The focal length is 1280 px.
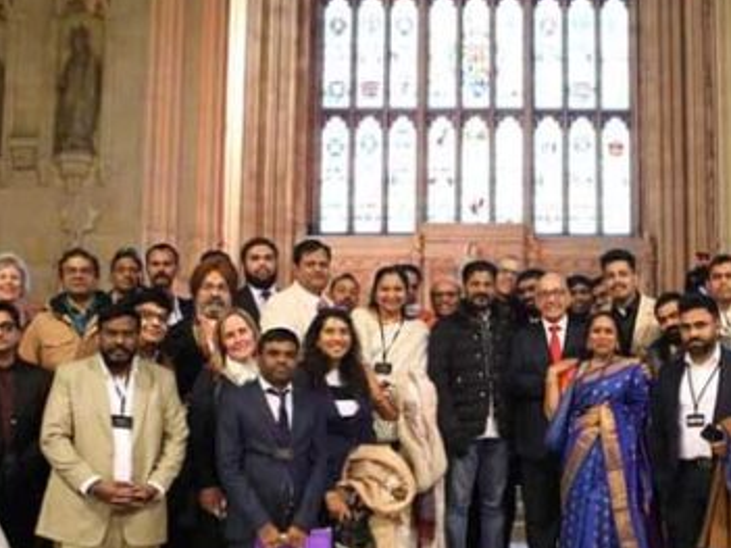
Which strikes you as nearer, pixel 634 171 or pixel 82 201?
pixel 82 201

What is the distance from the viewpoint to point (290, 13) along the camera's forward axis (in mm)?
20433

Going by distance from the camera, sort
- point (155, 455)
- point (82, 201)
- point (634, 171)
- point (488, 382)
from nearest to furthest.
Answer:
point (155, 455) → point (488, 382) → point (82, 201) → point (634, 171)

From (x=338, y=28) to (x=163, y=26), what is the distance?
179 inches

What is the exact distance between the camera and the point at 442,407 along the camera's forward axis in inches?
271

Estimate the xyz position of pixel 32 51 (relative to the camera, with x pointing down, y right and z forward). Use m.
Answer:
(-2.94, -4.38, 17.52)

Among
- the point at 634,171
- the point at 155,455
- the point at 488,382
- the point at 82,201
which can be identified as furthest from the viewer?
the point at 634,171

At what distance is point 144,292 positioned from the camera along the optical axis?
6.32 meters

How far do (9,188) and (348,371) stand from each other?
1221 cm

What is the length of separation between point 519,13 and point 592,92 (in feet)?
5.85

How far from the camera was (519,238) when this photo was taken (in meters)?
19.5

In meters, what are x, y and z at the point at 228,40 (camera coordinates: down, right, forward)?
(-3.20, -1.87, 18.03)

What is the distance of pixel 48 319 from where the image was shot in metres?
6.63

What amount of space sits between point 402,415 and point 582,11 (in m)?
15.4

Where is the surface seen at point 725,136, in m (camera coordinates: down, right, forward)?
(-1.82, 4.76, 16.70)

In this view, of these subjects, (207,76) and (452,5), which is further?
(452,5)

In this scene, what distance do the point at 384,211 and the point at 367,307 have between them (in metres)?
13.5

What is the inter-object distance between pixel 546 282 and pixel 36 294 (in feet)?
38.1

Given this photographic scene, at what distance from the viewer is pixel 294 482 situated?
220 inches

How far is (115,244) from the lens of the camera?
55.6 ft

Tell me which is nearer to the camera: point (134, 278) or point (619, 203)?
point (134, 278)

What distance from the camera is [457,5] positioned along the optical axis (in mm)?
21085

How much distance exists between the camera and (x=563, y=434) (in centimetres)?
652
